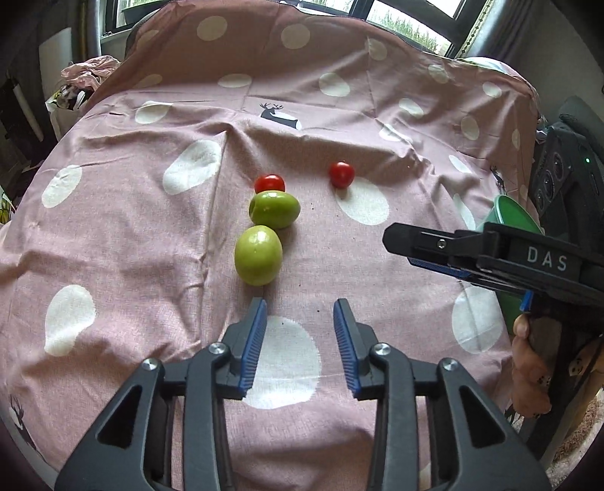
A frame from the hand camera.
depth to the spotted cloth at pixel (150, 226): 6.5 inches
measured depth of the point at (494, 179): 16.7 inches
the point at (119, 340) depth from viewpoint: 4.0 inches
